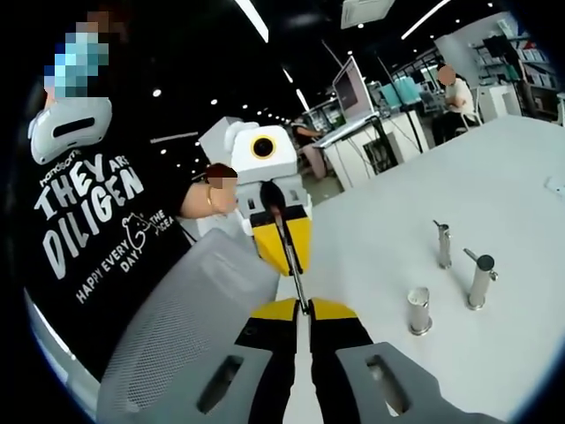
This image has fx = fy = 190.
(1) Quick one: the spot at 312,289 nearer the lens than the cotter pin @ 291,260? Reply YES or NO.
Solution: NO
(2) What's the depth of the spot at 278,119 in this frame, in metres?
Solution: 4.766 m
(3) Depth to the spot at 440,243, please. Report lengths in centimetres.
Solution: 16.8 cm
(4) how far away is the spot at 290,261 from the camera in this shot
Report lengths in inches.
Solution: 5.2 in
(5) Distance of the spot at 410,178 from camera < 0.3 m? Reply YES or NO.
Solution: NO
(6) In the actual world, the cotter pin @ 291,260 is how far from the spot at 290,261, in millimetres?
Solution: 1 mm
